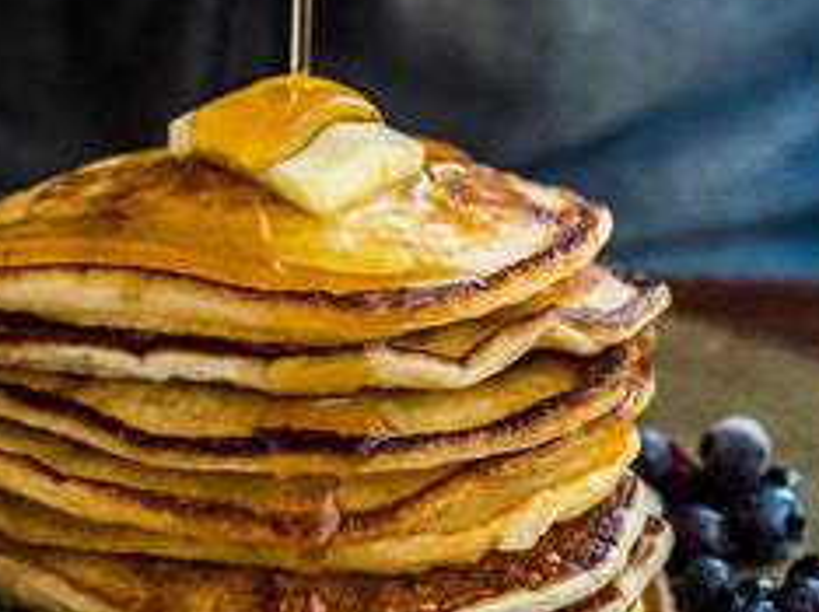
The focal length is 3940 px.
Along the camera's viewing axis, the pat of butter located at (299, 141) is 63.3 centimeters out.
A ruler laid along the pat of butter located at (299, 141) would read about 4.0 centimeters.
